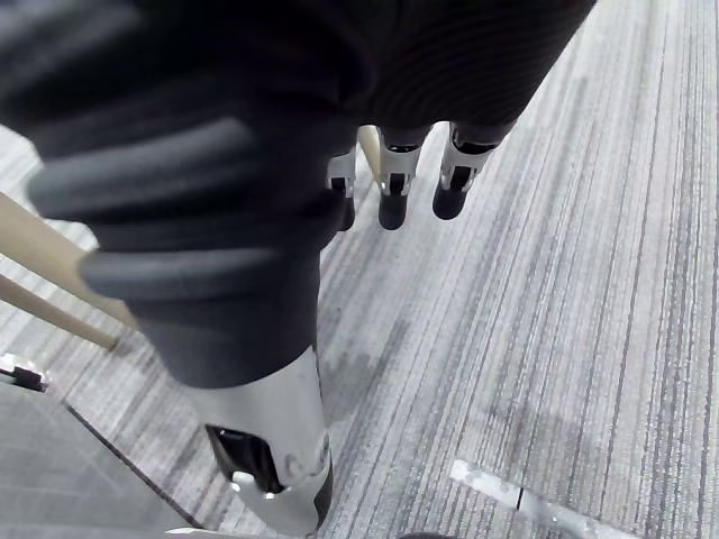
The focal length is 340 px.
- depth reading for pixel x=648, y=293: 0.35 meters.
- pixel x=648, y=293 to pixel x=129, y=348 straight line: 0.73 meters.
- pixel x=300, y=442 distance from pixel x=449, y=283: 0.39 meters.
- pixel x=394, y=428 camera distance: 0.37 meters.
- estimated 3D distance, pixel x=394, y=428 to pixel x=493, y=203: 0.32 meters.
